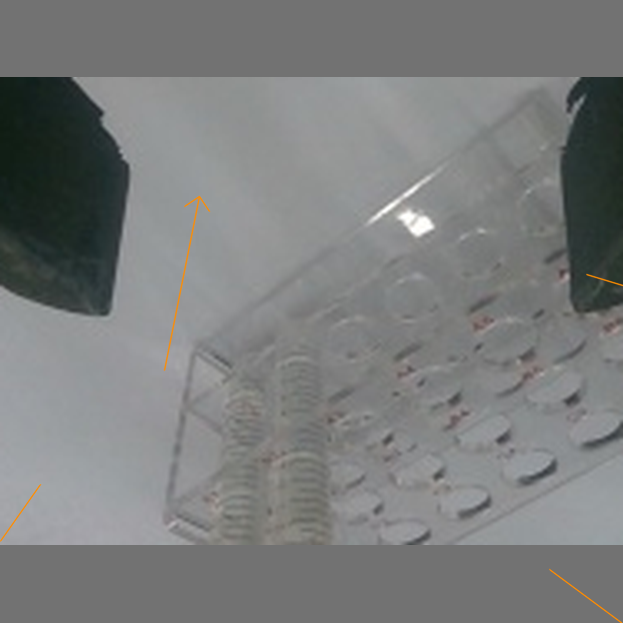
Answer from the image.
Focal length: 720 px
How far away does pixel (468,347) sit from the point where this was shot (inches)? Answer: I'd say 7 in.
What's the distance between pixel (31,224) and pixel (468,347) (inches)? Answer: It's about 5 in.
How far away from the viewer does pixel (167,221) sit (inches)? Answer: Maybe 9 in.
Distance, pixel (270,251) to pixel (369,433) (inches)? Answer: 3 in
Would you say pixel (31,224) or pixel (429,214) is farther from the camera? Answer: Probably pixel (429,214).
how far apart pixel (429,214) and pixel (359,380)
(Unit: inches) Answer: That's roughly 3 in.
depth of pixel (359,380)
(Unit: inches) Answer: 8 in.
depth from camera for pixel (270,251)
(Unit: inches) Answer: Roughly 10 in.
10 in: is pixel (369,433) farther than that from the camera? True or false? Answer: False.
